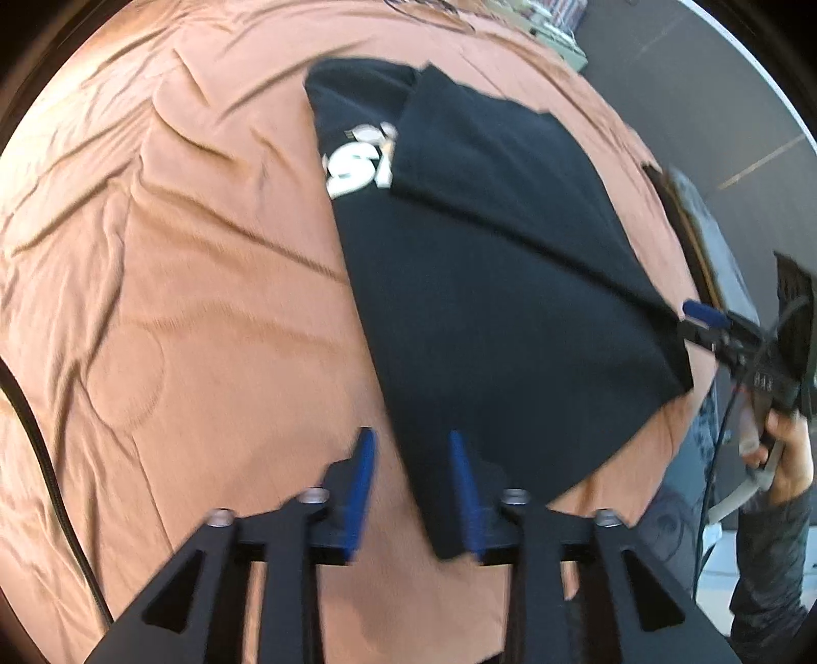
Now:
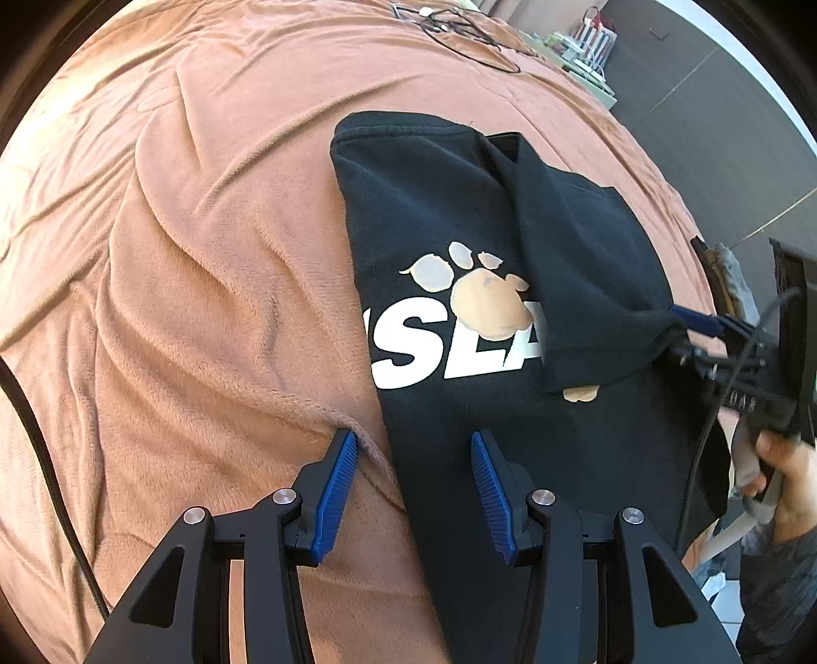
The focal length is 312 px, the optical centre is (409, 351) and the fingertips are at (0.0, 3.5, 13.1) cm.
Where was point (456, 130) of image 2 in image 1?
[395, 65]
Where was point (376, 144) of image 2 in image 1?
[335, 75]
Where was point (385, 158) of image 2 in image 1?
[342, 83]
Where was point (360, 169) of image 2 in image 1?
[324, 91]
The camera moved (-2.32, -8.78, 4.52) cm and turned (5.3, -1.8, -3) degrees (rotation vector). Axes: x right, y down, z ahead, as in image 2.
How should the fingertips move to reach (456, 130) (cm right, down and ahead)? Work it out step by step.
Match in image 1: (395, 65)
Lens distortion: too large to triangulate
Depth ≈ 16.2 cm
Right of the camera ≈ 3.0 cm
Down from the camera ≈ -14.1 cm
From the fingertips = (right, down, depth) − fingertips = (3.0, -14.1, 16.2) − (0.0, 3.5, 13.1) = (3.0, -17.6, 3.1) cm
Is that point where the fingertips would close? no
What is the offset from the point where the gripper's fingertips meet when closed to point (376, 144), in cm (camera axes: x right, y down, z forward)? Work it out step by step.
Match in image 1: (335, 75)
Lens distortion: too large to triangulate
Depth ≈ 14.3 cm
Right of the camera ≈ -1.8 cm
Down from the camera ≈ -11.3 cm
From the fingertips = (right, down, depth) − fingertips = (-1.8, -11.3, 14.3) − (0.0, 3.5, 13.1) = (-1.8, -14.8, 1.2) cm
Is that point where the fingertips would close? no
